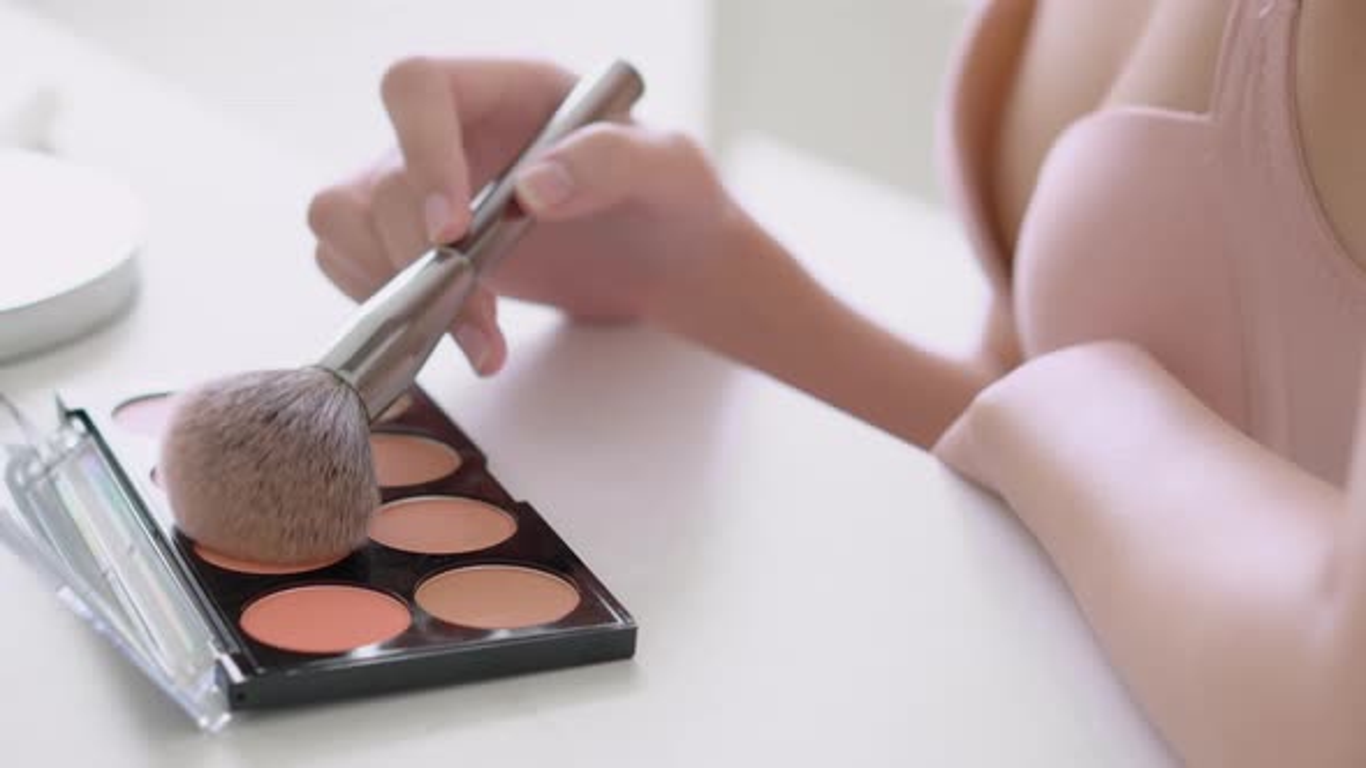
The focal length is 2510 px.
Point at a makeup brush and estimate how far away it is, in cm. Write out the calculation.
Location: (325, 408)
Edges: (200, 542), (630, 65)
Size in the image = √((630 - 200)² + (542 - 65)²) = 642 px
Actual size ≈ 14.5 cm
Distance = focal length · actual size / size in the image = 2510 · 14.5 / 642 = 56.7 cm
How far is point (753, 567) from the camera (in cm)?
59.8
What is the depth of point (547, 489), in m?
0.626
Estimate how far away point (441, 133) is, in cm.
66.8
